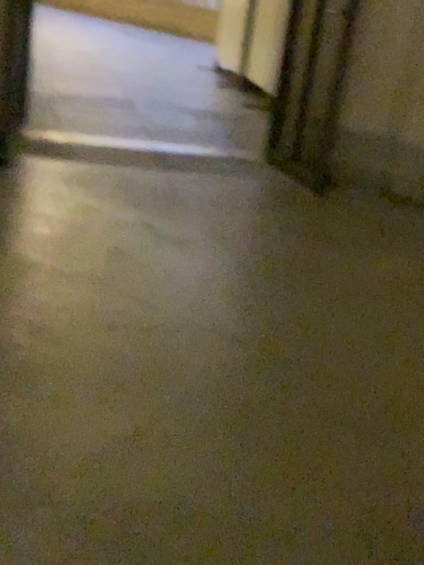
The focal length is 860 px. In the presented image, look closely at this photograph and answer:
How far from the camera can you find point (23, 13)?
4383 mm

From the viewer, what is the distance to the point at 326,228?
13.9ft

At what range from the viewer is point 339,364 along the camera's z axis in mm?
2821

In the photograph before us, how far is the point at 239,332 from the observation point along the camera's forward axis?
296cm

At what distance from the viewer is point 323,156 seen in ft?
16.1

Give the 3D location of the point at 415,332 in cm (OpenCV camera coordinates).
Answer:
(74, 18, 315)

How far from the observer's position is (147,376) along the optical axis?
2568 millimetres

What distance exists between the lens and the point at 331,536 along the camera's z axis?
6.52ft

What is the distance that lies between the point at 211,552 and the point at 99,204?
246 centimetres

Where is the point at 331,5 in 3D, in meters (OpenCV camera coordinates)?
(0.68, -1.57, 4.74)

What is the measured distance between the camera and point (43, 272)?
3.18 meters

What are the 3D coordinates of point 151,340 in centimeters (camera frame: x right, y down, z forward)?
(-19, 18, 279)

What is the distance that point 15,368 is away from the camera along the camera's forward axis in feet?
8.18
